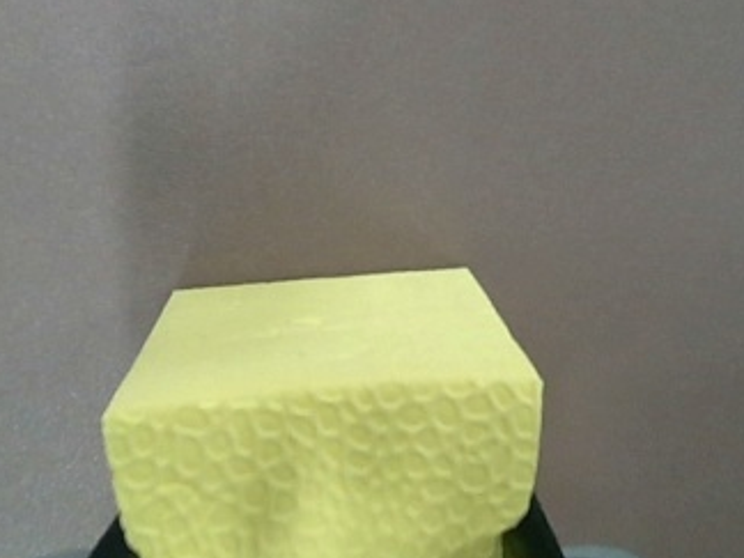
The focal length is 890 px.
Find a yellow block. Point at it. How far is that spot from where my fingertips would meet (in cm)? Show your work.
Where the fingertips would meet: pixel (337, 497), depth: about 16.4 cm
Yellow block: pixel (322, 444), depth: about 11.9 cm
Ahead = object depth - fingertip depth = 11.9 - 16.4 = -4.5 cm
Right of the fingertips: about 0.1 cm
Down from the fingertips: about -2.4 cm
Distance = sqrt(ahead^2 + right^2 + down^2) = sqrt((-4.5)^2 + 0.1^2 + (-2.4)^2) = 5.1 cm
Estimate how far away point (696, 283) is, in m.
0.190
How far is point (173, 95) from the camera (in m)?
0.177
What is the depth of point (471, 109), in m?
0.182
